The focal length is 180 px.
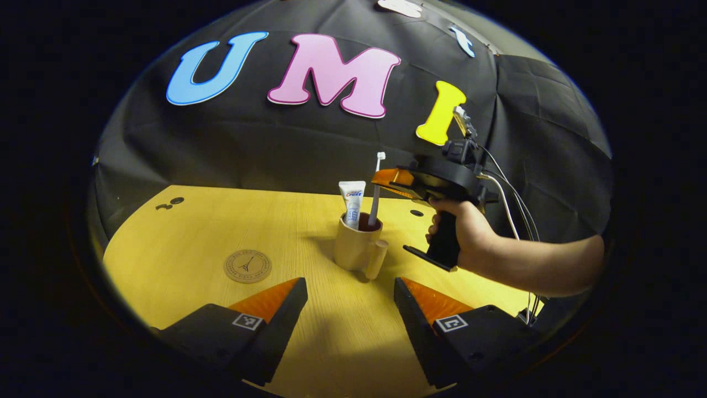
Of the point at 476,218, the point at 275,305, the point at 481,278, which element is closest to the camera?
the point at 275,305

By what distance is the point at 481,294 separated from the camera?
0.786 ft

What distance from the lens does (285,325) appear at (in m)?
0.081

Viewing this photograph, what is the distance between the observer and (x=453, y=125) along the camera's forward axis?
0.568 m

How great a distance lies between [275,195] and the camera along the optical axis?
1.711 ft

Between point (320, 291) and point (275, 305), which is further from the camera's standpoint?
point (320, 291)

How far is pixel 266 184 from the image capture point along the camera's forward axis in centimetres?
53.0

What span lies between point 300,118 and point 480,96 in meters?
0.810

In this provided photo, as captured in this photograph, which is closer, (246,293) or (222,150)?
(246,293)

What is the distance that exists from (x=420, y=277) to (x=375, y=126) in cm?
49.1

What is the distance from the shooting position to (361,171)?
59.6cm

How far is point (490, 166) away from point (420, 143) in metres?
0.460

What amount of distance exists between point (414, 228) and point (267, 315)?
50.8 centimetres

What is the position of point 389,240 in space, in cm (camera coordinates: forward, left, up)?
(42.7, -8.9, -10.6)

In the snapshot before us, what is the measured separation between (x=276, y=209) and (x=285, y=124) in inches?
10.80

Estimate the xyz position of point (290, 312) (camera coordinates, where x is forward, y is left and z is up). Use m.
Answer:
(0.096, 0.044, -0.087)

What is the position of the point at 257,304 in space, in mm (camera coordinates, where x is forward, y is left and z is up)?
(88, 65, -78)

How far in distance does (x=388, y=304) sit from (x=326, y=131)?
1.677 ft

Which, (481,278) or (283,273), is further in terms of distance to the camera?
(481,278)

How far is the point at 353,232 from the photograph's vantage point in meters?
0.269

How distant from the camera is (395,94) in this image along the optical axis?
459 millimetres

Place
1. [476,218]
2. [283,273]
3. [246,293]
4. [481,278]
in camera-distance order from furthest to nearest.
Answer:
1. [481,278]
2. [283,273]
3. [246,293]
4. [476,218]

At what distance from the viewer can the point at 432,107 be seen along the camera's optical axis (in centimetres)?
51.0
